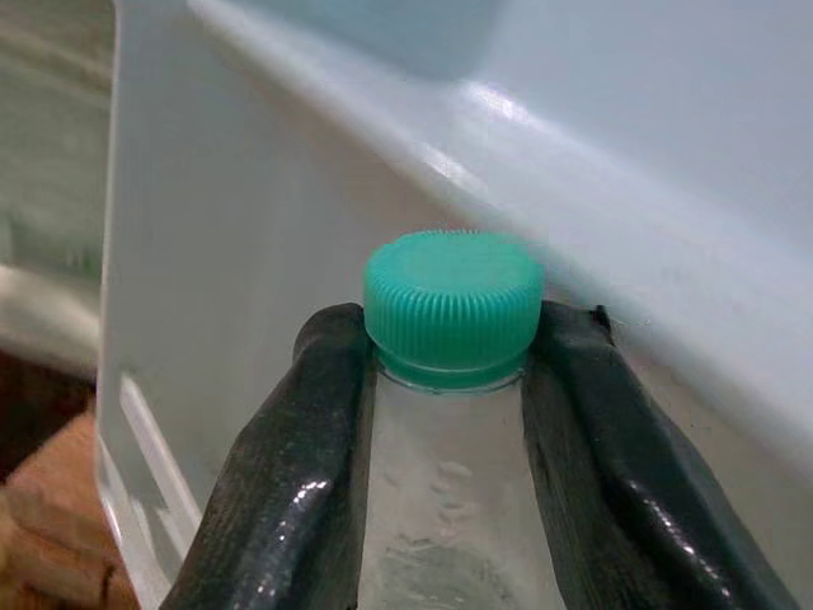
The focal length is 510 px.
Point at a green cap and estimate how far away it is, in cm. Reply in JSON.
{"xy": [451, 303], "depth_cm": 7.5}
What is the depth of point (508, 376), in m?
0.084
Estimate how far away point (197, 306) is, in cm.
29.3
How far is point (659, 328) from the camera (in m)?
0.073
